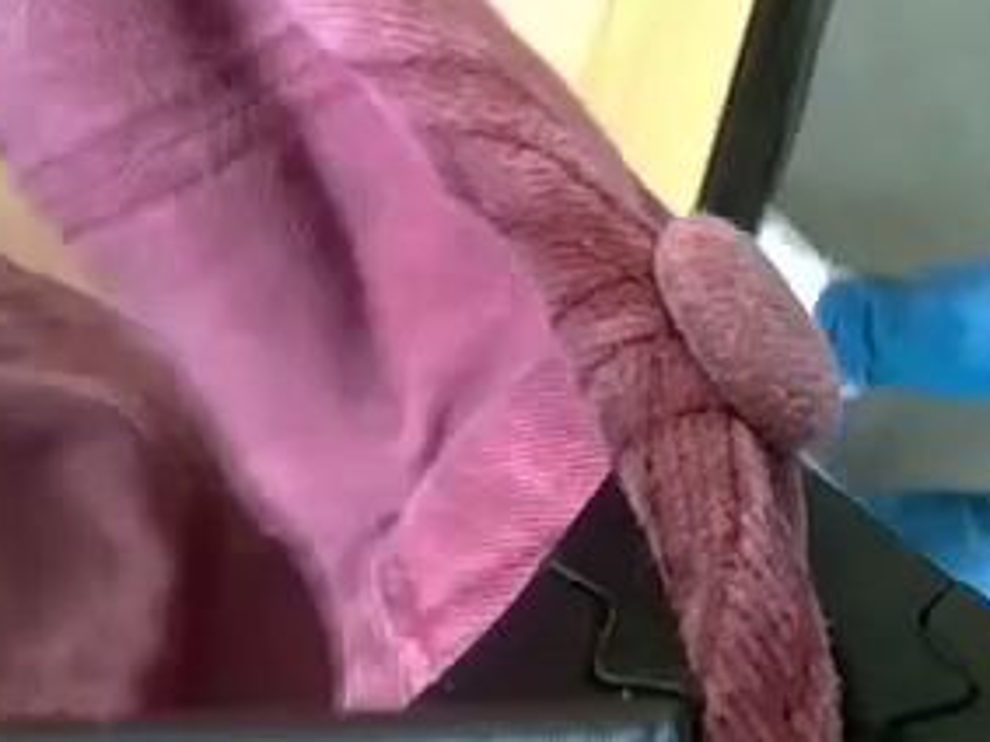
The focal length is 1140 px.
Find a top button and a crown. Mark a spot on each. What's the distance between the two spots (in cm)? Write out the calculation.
Top button: at (750, 323), depth ≈ 9.1 cm
Crown: at (753, 575), depth ≈ 7.3 cm
Difference in the image plane ≈ 1.6 cm
Depth difference = 9.1 - 7.3 = 1.8 cm
Distance = sqrt(difference in the image plane^2 + depth difference^2) = sqrt(1.6^2 + 1.8^2) = 2.4 cm
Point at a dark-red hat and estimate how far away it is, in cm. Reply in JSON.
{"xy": [309, 183], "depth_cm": 13.4}
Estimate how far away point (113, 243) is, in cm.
13.6
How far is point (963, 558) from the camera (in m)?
1.081
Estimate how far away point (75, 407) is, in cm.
20.8
